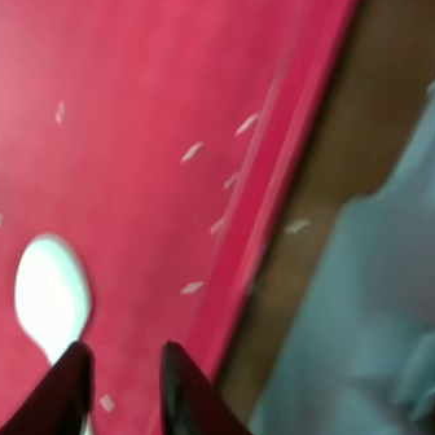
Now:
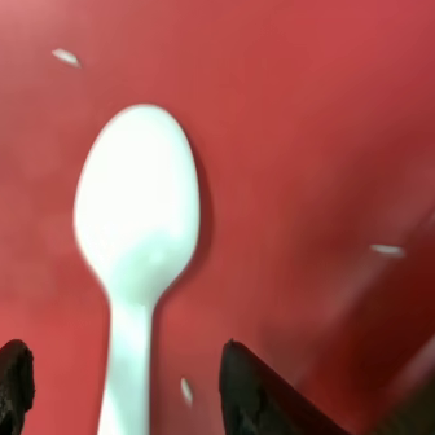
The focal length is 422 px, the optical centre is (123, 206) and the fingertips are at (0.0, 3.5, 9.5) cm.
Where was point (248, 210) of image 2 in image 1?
[113, 282]
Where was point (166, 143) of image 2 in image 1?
[63, 252]
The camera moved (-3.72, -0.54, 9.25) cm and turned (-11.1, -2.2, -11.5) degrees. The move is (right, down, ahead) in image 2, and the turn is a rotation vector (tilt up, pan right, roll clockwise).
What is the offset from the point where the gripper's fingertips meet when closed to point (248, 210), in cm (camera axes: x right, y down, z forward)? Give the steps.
In image 1: (113, 282)
Lens distortion: small
Without the rotation = (113, 282) rotated by (11.1, 2.2, 11.5) degrees = (123, 198)
Shift in x = 123 − 248 = -125 px
Pixels from centre = 123 − 123 = 0 px
Depth = (focal length × move right − pixels from centre × move ahead) / shift = (422 × (-3.72) − 0 × 9.25) / (-125) = (-1569.84 − 0) / (-125) = -1569.84 / (-125) = 12.6 cm
Right of the camera = (x − centre x) × depth / focal length = (248 − 123) × 12.6 / 422 = 3.7 cm
Down from the camera = (y − centre y) × depth / focal length = (210 − 206) × 12.6 / 422 = 0.1 cm
Offset = (right, down, depth) − fingertips = (3.7, 0.1, 12.6) − (0.0, 3.5, 9.5) = (3.7, -3.4, 3.1) cm
If I closed now, would that point be between the fingertips? no
